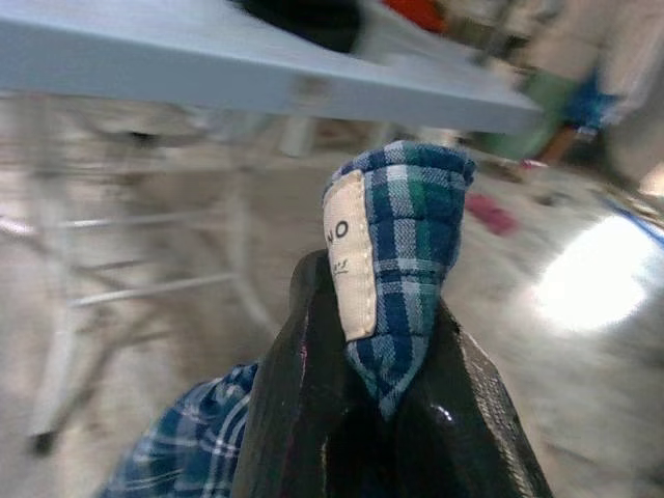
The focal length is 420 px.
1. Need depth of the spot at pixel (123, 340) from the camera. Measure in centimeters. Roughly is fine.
89 centimeters
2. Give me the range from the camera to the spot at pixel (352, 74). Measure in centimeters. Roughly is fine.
38 centimeters
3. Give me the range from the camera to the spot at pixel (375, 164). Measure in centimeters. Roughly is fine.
7 centimeters
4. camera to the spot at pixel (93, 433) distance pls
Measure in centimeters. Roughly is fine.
76 centimeters
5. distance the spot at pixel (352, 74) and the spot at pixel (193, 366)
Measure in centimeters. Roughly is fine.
75 centimeters
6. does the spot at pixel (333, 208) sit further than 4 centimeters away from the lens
Yes
